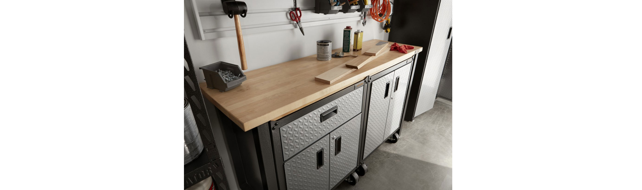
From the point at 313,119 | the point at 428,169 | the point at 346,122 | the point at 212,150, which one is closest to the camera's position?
the point at 212,150

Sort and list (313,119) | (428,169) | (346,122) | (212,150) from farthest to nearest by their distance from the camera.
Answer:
1. (428,169)
2. (346,122)
3. (313,119)
4. (212,150)

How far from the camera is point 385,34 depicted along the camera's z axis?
8.27ft

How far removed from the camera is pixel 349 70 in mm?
1407

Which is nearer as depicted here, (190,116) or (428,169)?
(190,116)

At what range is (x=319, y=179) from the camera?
153 cm

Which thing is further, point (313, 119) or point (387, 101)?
point (387, 101)

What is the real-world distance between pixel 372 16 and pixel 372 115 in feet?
2.68

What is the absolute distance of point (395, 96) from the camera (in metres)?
1.94

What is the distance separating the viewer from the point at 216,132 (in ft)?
4.87

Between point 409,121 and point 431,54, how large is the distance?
84cm

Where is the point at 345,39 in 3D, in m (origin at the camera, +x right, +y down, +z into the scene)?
(0.17, -0.39, 1.79)

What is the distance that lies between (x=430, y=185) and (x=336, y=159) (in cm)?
92

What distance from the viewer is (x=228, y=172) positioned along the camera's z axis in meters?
1.66

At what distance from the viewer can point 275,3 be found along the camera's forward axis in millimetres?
1461

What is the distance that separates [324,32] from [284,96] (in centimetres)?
87

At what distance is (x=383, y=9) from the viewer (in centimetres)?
205

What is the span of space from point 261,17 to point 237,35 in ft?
0.78

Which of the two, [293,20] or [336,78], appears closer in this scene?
[336,78]

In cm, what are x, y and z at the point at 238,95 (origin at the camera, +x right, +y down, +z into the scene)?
(-37, 0, 115)

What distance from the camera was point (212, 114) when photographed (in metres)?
1.42

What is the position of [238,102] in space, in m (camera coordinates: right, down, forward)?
(-0.35, 0.03, 1.09)

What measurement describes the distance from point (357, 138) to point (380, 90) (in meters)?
0.35
